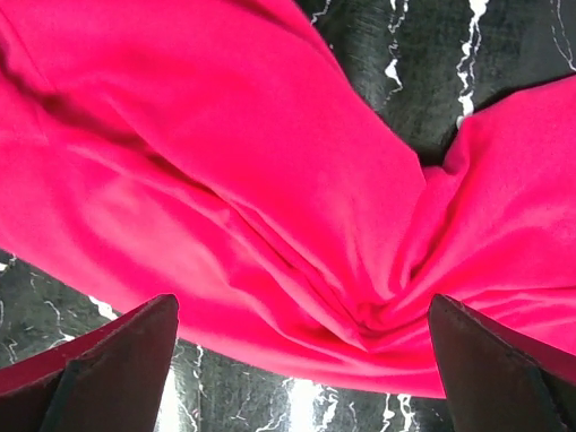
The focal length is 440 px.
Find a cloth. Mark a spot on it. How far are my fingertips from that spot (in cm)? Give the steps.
Where the fingertips would meet: pixel (301, 306), depth: about 14.9 cm
Cloth: pixel (155, 134), depth: about 21.0 cm
Ahead = object depth - fingertip depth = 21.0 - 14.9 = 6.1 cm
Right of the fingertips: about -7.0 cm
Down from the fingertips: about -7.4 cm
Distance = sqrt(ahead^2 + right^2 + down^2) = sqrt(6.1^2 + (-7.0)^2 + (-7.4)^2) = 11.9 cm
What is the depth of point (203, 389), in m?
0.290
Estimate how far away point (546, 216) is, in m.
0.226
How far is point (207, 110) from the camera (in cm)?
20.9
